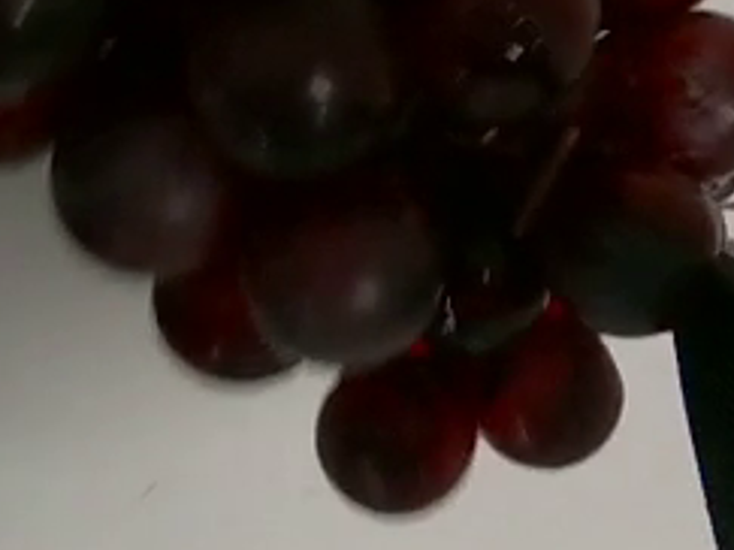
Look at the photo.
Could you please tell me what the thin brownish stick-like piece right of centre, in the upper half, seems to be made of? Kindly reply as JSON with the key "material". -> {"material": "plant stem"}
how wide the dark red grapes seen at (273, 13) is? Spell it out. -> two centimetres
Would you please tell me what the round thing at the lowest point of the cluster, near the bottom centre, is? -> A dark red grape
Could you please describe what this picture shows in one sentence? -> The picture shows a close-up of a bunch of dark red and purplish grapes against a plain pale background, with a dark object at the right edge.
